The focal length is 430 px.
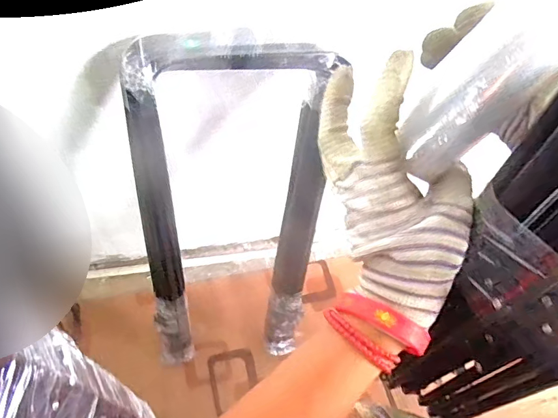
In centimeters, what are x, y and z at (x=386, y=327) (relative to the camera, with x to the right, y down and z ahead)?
(6.1, 6.8, 25.1)

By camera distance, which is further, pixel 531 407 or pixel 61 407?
pixel 531 407

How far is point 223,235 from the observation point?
144.4 cm

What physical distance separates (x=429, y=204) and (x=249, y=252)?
1206mm

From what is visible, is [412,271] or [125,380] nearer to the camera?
[412,271]

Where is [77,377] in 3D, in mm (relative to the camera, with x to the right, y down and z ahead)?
(-114, 96, 233)

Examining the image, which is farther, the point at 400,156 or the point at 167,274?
the point at 167,274

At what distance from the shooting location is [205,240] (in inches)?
56.37

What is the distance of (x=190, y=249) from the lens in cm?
140.9

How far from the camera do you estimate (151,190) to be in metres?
0.796

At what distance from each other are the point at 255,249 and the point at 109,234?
475 millimetres

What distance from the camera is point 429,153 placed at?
0.250m

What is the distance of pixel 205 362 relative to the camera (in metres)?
1.230

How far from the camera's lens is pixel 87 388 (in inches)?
9.55

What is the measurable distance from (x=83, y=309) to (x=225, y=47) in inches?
36.79

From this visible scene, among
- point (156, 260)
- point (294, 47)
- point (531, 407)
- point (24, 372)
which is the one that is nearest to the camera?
point (24, 372)

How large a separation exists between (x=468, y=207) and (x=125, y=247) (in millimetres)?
1189

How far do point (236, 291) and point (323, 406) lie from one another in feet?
3.743

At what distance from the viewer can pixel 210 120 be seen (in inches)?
35.16

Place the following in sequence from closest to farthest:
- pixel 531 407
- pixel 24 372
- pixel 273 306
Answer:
1. pixel 24 372
2. pixel 273 306
3. pixel 531 407

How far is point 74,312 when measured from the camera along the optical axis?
1.190 meters

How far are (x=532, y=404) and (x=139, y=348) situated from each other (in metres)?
1.186

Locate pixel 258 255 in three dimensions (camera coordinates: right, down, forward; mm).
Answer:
(-71, 157, 1435)
